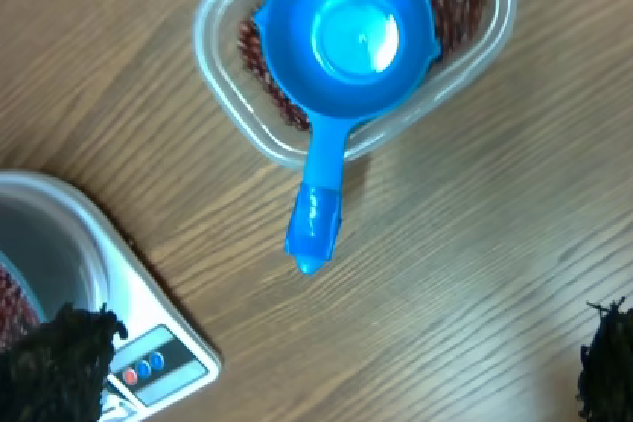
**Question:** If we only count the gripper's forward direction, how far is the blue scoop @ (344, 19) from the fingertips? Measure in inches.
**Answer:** Approximately 8.3 inches

